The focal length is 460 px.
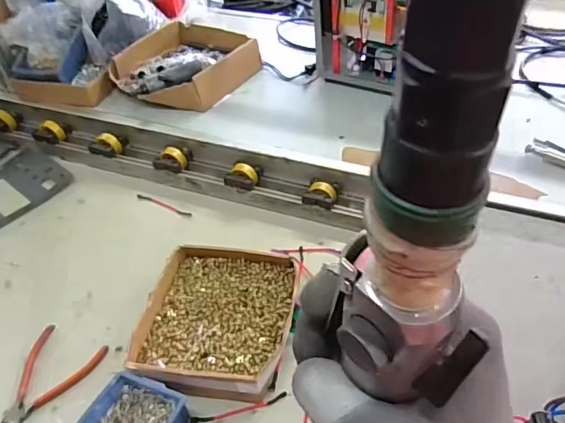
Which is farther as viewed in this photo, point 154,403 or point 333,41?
point 333,41

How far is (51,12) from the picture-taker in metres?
0.99

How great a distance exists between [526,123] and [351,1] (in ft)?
1.26

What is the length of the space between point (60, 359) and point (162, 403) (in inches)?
7.56

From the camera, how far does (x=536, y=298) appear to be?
21.95 inches

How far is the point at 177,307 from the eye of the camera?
66.8 centimetres

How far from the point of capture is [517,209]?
0.67 meters

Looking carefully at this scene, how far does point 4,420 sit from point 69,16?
77.5cm

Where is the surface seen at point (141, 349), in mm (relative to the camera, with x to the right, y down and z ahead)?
(-184, 182, 626)

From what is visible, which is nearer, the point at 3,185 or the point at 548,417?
the point at 548,417

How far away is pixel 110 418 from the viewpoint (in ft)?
1.84

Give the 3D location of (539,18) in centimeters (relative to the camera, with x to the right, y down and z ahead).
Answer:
(73.3, -54.9, 128.4)

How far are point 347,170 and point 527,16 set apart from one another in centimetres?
90.6

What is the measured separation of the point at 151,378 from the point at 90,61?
2.343ft

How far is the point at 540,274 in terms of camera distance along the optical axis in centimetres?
58.1

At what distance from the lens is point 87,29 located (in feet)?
3.22

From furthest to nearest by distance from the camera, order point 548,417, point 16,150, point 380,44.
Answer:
1. point 16,150
2. point 380,44
3. point 548,417

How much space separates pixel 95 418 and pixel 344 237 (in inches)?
16.82

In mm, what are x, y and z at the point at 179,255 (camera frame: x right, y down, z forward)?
(-152, 68, 719)

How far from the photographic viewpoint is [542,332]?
0.52m

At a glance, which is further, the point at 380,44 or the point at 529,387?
the point at 380,44

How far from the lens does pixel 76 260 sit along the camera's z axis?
0.80 metres

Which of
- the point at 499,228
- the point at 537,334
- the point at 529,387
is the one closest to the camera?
the point at 529,387
